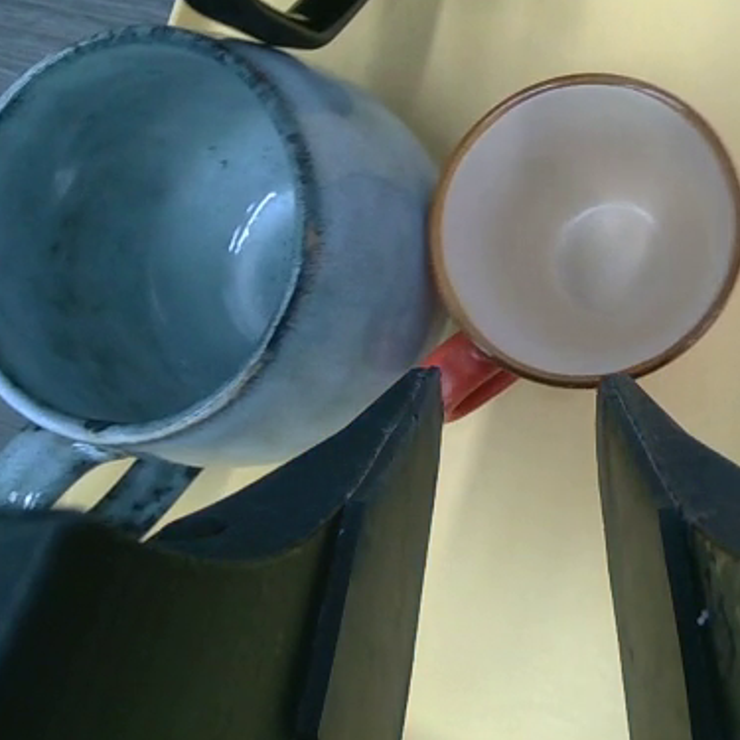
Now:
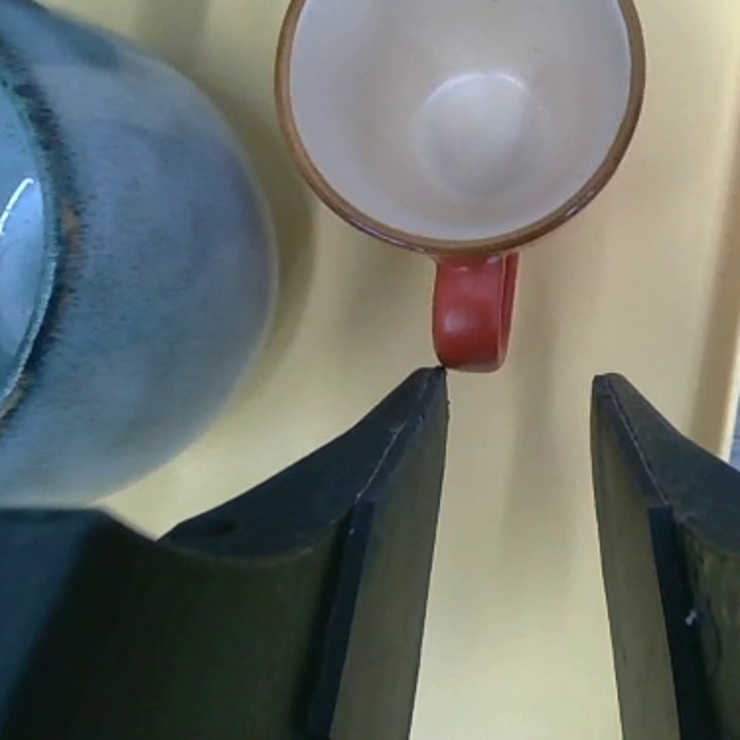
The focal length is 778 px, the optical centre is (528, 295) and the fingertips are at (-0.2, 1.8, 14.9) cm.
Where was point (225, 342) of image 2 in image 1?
[405, 346]
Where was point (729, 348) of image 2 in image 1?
out of view
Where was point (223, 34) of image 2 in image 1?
[435, 87]
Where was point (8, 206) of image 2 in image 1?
[255, 212]
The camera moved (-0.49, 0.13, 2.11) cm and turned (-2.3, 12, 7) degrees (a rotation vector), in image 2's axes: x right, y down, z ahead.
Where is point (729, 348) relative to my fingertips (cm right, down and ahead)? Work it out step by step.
Match in image 1: out of view, so can't triangulate
Depth by eye ≈ 17.8 cm
Right of the camera = (x − centre x) × depth ÷ focal length = (729 − 528) × 17.8 ÷ 778 = 4.6 cm
Down from the camera = (y − centre y) × depth ÷ focal length = (348 − 295) × 17.8 ÷ 778 = 1.2 cm
Offset = (right, down, depth) − fingertips = (4.6, 1.2, 17.8) − (-0.2, 1.8, 14.9) = (4.8, -0.6, 2.9) cm
Would the fingertips close on that exact spot? no
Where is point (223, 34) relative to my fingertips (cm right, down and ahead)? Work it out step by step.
Match in image 1: (435, 87)
Lens distortion: small
Corrected for the turn = (435, 87) rotated by (2.3, -12, -7) degrees = (232, 65)
Shift in y = 65 − 34 = 31 px
Pixels from centre = 65 − 295 = -230 px
Depth = (focal length × move down − pixels from centre × move ahead) ÷ shift = (778 × 0.13 − (-230) × 2.11) ÷ 31 = (101.14 − (-485.3)) ÷ 31 = 586.44 ÷ 31 = 18.9 cm
Right of the camera = (x − centre x) × depth ÷ focal length = (223 − 528) × 18.9 ÷ 778 = -7.4 cm
Down from the camera = (y − centre y) × depth ÷ focal length = (34 − 295) × 18.9 ÷ 778 = -6.3 cm
Offset = (right, down, depth) − fingertips = (-7.4, -6.3, 18.9) − (-0.2, 1.8, 14.9) = (-7.2, -8.1, 4.0) cm
Would the fingertips close on that exact spot? no
